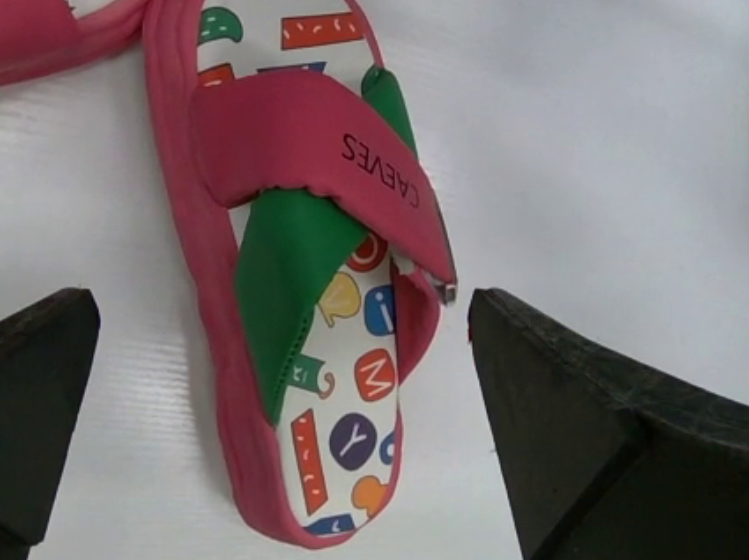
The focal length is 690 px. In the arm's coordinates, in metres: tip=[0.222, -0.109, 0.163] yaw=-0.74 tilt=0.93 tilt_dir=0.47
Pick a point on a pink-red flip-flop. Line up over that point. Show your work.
Pink-red flip-flop: pixel (304, 235)
Where the gripper would land: (135, 253)
Error right in the picture ≈ 0.035 m
Error up in the picture ≈ 0.010 m
Picture right, in the arm's axes = (cos(yaw), sin(yaw)) = (cos(-0.74), sin(-0.74)) = (0.738, -0.674)
Picture up, in the arm's axes = (-sin(yaw), cos(yaw)) = (0.674, 0.738)
Move = error right * picture right + error up * picture up = 0.035 * (0.738, -0.674) + 0.010 * (0.674, 0.738) = (0.033, -0.016) m
New position = tip + move = (0.222, -0.109) + (0.033, -0.016) = (0.255, -0.125) m
Length of the move = sqrt(0.033^2 + (-0.016)^2) = 0.037 m
Already lined up (within 0.02 m)? 0.037 >= 0.02, so no
